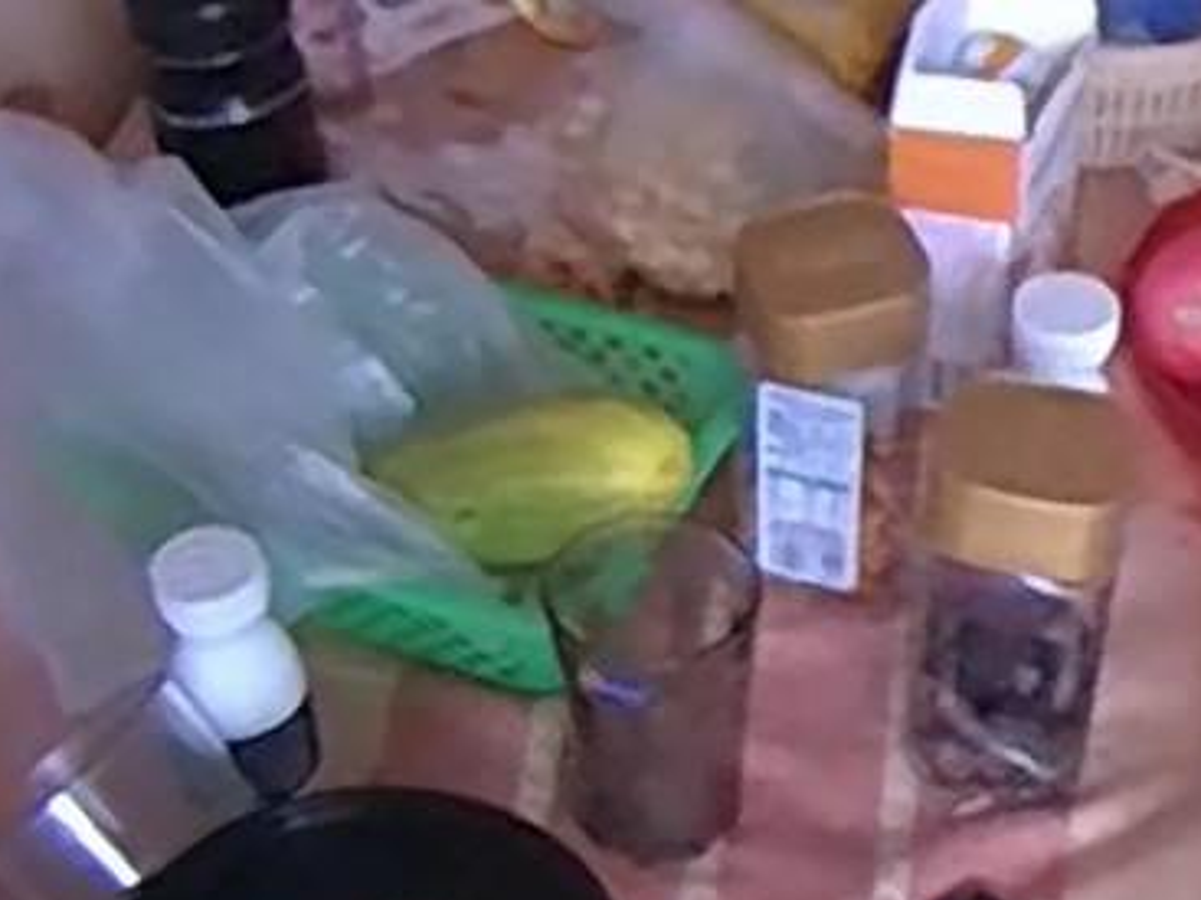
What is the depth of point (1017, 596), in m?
0.717
